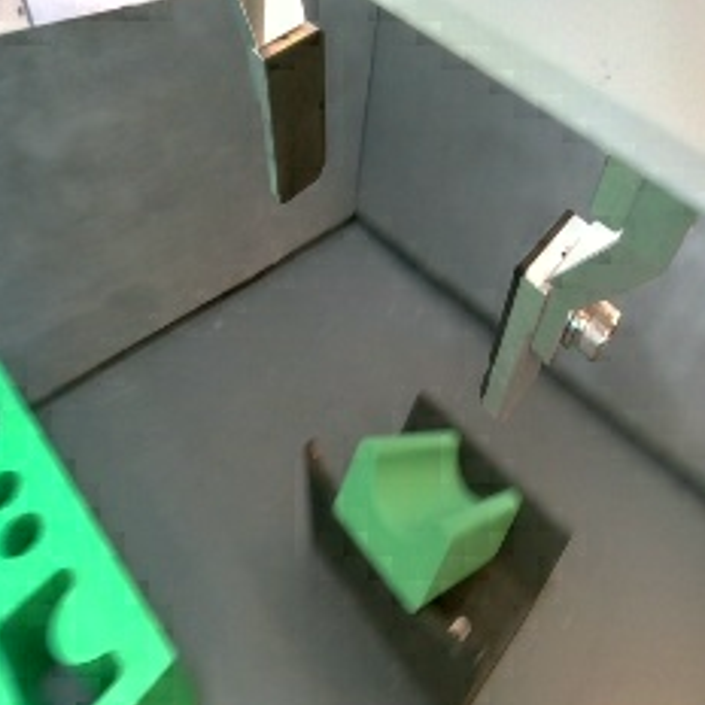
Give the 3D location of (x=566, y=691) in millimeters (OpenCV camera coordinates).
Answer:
(121, 143, 261)

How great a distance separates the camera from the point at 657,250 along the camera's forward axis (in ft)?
0.28

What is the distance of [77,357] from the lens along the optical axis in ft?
1.26

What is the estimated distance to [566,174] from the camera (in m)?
0.41

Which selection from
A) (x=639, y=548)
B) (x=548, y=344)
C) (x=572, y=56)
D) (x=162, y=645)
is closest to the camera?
(x=572, y=56)

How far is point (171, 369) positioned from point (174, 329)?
1.53 inches

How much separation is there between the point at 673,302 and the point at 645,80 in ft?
1.18

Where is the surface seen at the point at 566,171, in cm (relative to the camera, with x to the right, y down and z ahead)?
(18.7, -11.9, 41.3)

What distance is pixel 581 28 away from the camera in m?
0.07

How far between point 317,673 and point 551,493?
0.19 meters

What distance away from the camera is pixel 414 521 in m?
0.25

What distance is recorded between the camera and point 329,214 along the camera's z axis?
20.06 inches

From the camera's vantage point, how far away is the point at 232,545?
0.31m

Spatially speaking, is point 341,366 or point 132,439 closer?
point 132,439

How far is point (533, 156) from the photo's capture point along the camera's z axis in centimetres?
43.1

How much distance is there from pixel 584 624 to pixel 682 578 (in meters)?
0.07

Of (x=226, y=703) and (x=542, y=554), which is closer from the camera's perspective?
(x=226, y=703)

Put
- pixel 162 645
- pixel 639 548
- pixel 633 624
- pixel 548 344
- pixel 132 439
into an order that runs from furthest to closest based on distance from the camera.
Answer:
pixel 132 439, pixel 639 548, pixel 633 624, pixel 162 645, pixel 548 344

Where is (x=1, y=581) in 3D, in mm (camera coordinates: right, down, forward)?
(-180, 88, 242)

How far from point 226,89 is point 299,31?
1.171 ft

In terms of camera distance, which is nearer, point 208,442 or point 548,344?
point 548,344

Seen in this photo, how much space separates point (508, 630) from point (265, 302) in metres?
0.29

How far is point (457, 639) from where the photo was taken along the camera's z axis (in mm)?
212
